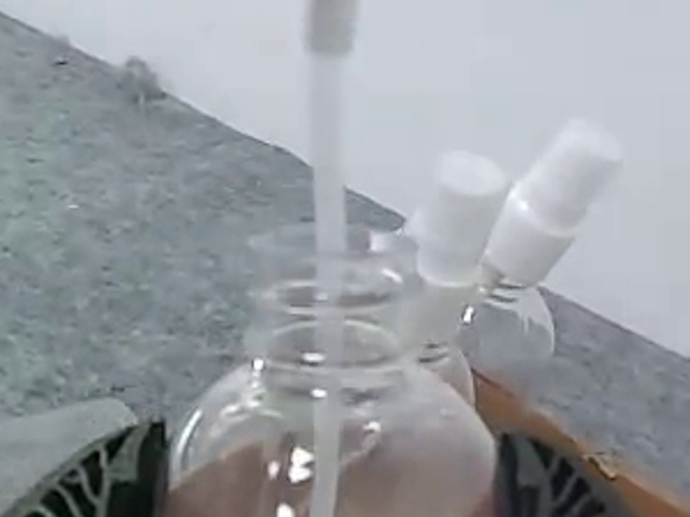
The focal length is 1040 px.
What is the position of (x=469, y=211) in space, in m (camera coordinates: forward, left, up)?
(0.215, -0.026, 0.010)

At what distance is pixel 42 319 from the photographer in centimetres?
38.2

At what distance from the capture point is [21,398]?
34.2cm

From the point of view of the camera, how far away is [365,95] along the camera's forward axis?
1.756 ft

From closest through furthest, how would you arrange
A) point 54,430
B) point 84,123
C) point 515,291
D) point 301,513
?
point 301,513
point 515,291
point 54,430
point 84,123

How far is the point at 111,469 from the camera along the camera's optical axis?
12.3cm

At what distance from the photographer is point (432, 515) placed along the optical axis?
0.401ft

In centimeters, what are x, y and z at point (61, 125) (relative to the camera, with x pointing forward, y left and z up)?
(53.0, 14.5, 6.8)

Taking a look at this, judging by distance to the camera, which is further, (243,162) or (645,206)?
(243,162)

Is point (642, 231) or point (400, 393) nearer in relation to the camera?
point (400, 393)

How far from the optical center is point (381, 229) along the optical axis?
52.0cm

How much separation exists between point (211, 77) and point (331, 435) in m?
0.483

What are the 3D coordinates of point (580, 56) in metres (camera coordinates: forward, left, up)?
(0.470, -0.107, 0.092)

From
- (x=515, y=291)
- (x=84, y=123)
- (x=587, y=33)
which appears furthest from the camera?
(x=84, y=123)

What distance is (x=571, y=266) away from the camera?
19.83 inches

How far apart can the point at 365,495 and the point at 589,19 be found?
15.10 inches

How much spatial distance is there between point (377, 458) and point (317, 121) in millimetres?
445

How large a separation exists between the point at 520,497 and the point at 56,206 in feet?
1.220

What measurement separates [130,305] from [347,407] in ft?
0.964

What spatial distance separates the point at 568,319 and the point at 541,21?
5.47 inches

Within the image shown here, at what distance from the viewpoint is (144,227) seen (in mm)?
461

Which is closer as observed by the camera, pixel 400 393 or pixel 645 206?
pixel 400 393

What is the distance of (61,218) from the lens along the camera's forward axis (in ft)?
1.474
